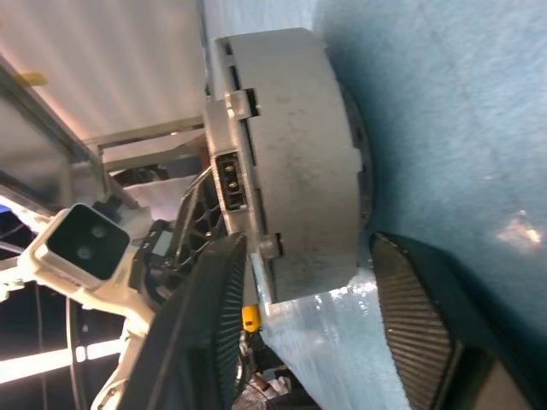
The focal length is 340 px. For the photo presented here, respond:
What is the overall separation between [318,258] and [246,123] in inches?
1.68

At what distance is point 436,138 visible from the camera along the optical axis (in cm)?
8.0

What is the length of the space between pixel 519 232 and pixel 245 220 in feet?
0.220

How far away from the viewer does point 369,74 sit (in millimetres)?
101

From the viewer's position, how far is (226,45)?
0.314 ft

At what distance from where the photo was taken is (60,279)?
0.651ft

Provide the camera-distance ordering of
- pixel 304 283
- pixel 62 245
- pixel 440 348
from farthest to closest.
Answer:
pixel 62 245 → pixel 304 283 → pixel 440 348

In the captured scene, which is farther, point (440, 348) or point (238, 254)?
point (238, 254)

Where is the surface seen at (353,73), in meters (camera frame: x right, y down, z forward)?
(0.027, -0.043, 0.108)

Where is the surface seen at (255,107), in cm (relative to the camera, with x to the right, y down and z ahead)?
(-0.4, -2.5, 8.6)

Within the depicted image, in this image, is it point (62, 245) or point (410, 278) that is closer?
point (410, 278)

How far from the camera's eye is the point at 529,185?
6.1 cm

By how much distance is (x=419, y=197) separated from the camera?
0.299ft

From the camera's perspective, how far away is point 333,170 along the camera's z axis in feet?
0.272

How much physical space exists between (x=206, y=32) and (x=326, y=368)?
62.9 centimetres

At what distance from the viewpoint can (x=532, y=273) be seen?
0.207ft

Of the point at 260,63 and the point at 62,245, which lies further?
the point at 62,245

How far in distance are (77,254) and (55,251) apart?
0.011 meters

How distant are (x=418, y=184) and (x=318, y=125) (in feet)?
0.105

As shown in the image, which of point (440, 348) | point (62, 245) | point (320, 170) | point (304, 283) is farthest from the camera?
point (62, 245)

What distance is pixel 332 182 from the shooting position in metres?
0.084

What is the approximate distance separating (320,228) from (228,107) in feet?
0.130

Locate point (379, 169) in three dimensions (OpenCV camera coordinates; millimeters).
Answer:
(34, -11, 106)
